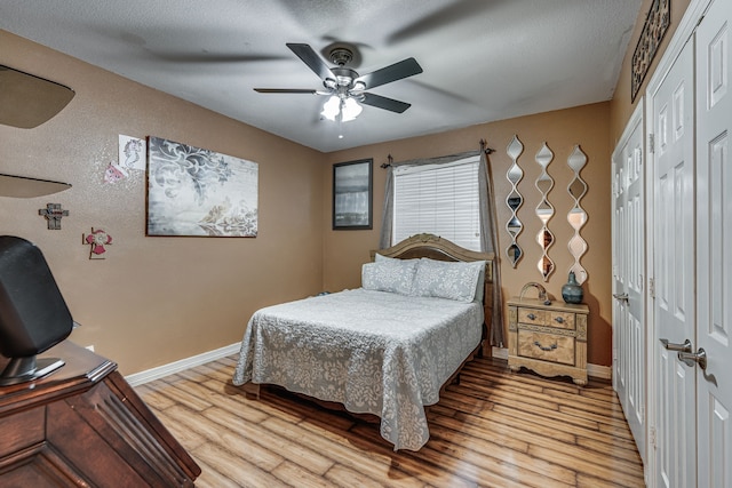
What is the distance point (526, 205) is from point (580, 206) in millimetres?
487

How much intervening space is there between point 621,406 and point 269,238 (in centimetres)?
381

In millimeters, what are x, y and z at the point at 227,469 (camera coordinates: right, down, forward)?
(-787, 1277, 1902)

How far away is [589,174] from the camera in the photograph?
3287 millimetres

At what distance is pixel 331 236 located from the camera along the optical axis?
5.05m

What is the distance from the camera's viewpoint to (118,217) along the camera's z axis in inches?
112

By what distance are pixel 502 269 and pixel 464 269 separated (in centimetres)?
52

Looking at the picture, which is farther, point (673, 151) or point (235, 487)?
point (235, 487)

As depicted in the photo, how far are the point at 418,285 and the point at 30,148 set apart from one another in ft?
11.2

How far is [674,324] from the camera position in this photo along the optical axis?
1387 mm

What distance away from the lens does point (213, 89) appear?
9.96 ft

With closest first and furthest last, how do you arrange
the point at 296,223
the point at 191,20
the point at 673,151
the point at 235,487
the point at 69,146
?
the point at 673,151 < the point at 235,487 < the point at 191,20 < the point at 69,146 < the point at 296,223

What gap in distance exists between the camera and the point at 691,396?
1.19m

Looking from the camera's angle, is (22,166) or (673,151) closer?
(673,151)

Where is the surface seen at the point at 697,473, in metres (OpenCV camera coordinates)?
(1.12, 0.78, 1.13)

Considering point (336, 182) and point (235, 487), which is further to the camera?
point (336, 182)

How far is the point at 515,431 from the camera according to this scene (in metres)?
2.26

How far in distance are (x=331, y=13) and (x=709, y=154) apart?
1950 millimetres

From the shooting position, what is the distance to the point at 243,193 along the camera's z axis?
3.84 m

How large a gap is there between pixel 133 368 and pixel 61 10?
8.70ft

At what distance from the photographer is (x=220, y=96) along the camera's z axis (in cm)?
317

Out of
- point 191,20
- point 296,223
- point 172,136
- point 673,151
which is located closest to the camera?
point 673,151

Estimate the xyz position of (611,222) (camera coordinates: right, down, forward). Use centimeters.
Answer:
(228, -20, 312)
